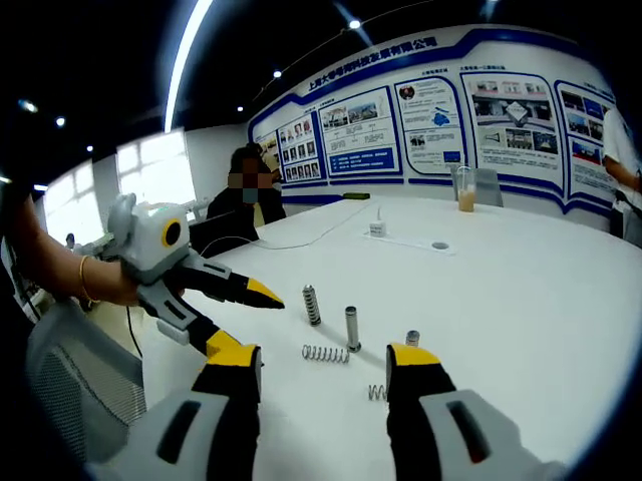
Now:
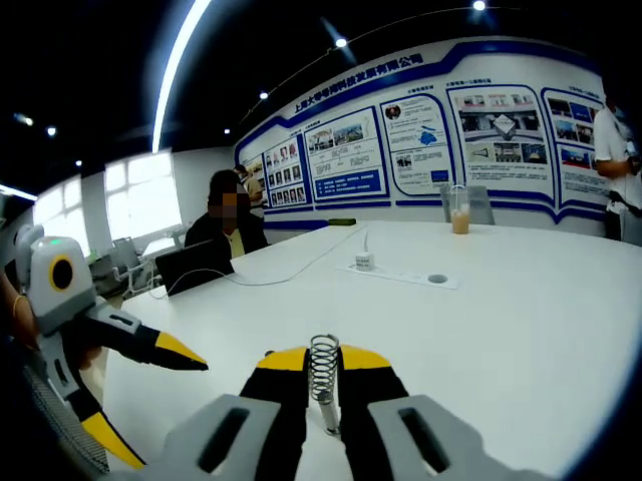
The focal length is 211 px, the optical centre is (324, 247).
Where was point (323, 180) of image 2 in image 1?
[337, 156]
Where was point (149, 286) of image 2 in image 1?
hidden
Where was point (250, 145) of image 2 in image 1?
[264, 122]
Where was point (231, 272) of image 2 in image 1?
[256, 238]
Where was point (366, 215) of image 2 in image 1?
[379, 191]
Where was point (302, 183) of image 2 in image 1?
[316, 159]
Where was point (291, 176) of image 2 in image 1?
[305, 152]
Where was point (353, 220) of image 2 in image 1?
[367, 195]
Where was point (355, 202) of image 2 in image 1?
[369, 179]
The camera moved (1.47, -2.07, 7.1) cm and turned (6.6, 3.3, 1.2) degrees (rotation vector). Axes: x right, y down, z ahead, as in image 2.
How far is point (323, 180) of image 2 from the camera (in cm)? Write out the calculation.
In image 1: (337, 156)
Lens distortion: too large to triangulate
Depth ≈ 282.1 cm
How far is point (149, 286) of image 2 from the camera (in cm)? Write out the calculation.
In image 1: hidden, so can't triangulate
Depth ≈ 156.4 cm
